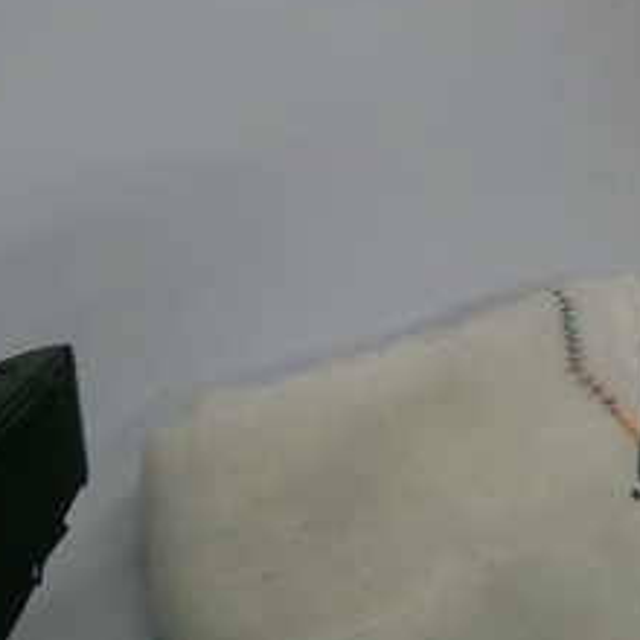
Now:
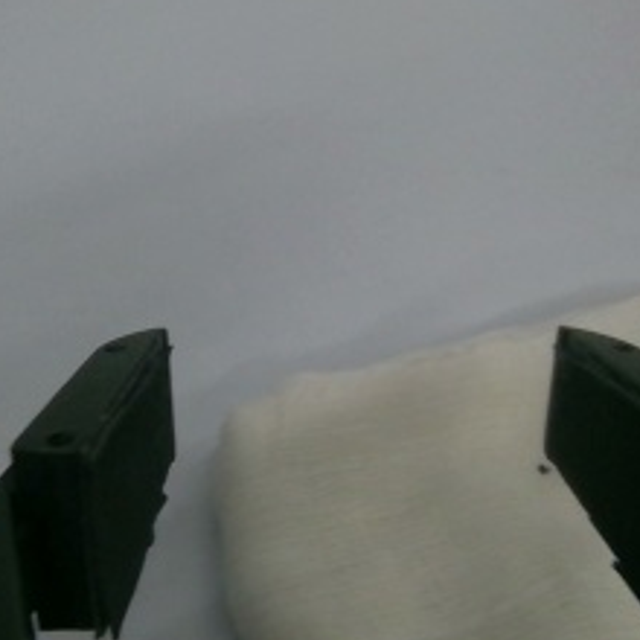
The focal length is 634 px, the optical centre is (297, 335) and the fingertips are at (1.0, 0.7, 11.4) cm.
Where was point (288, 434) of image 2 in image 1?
[204, 450]
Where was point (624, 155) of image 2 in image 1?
[522, 163]
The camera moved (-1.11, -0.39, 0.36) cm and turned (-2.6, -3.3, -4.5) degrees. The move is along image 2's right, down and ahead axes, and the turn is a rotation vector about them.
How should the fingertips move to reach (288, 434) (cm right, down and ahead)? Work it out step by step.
Match in image 1: (204, 450)
Lens distortion: small
Corrected for the turn = (204, 450) rotated by (2.6, 3.3, 4.5) degrees = (234, 414)
Parallax in x = 234 - 288 = -54 px
Pixels from centre = 234 - 297 = -63 px
Depth = (focal length * move right - pixels from centre * move ahead) / parallax = (634 * (-1.11) - (-63) * 0.36) / (-54) = (-703.74 - (-22.68)) / (-54) = -681.06 / (-54) = 12.6 cm
Right of the camera = (x - centre x) * depth / focal length = (288 - 297) * 12.6 / 634 = -0.2 cm
Down from the camera = (y - centre y) * depth / focal length = (434 - 335) * 12.6 / 634 = 2.0 cm
Offset = (right, down, depth) - fingertips = (-0.2, 2.0, 12.6) - (1.0, 0.7, 11.4) = (-1.2, 1.3, 1.2) cm
Is that point where the fingertips would close? maybe
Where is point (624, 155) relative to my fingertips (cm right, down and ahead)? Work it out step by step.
Match in image 1: (522, 163)
Lens distortion: small
Corrected for the turn = (522, 163) rotated by (2.6, 3.3, 4.5) degrees = (582, 148)
Parallax in x = 582 - 624 = -42 px
Pixels from centre = 582 - 297 = 285 px
Depth = (focal length * move right - pixels from centre * move ahead) / parallax = (634 * (-1.11) - 285 * 0.36) / (-42) = (-703.74 - 102.6) / (-42) = -806.34 / (-42) = 19.2 cm
Right of the camera = (x - centre x) * depth / focal length = (624 - 297) * 19.2 / 634 = 9.9 cm
Down from the camera = (y - centre y) * depth / focal length = (155 - 335) * 19.2 / 634 = -5.5 cm
Offset = (right, down, depth) - fingertips = (9.9, -5.5, 19.2) - (1.0, 0.7, 11.4) = (8.9, -6.2, 7.8) cm
Is that point where the fingertips would close? no
